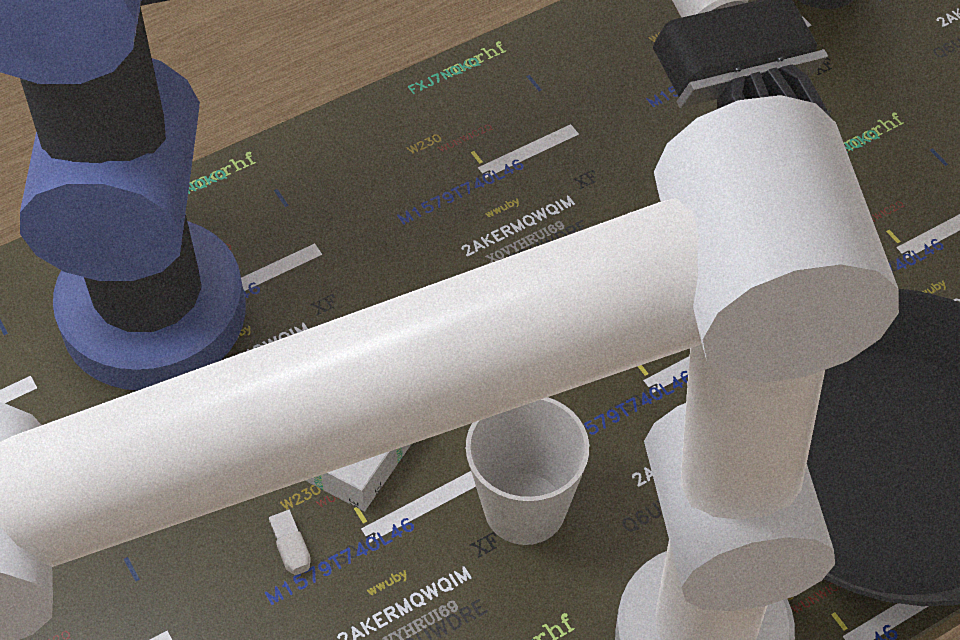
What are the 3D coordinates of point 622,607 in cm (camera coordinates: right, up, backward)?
(8.8, -17.8, -105.2)

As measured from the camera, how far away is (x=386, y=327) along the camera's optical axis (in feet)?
2.397

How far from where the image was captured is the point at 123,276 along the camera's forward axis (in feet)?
3.563

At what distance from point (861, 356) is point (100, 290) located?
526 mm

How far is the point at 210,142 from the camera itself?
2.551m

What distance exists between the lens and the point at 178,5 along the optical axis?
2.714 metres

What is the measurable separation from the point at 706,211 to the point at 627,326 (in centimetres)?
5.8

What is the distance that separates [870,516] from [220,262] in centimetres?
47.9

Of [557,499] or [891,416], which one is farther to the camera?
[891,416]

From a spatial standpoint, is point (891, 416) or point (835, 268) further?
point (891, 416)

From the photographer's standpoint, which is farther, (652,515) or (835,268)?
(652,515)

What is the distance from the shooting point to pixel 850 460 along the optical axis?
114.4 centimetres

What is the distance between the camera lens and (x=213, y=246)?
1.209 metres

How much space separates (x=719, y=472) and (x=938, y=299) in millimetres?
398

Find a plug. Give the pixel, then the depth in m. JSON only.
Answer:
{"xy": [290, 543], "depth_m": 1.098}

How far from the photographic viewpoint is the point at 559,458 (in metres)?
1.110

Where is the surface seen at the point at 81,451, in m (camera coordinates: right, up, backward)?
(-0.177, -0.058, -0.755)

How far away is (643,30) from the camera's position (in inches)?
54.18
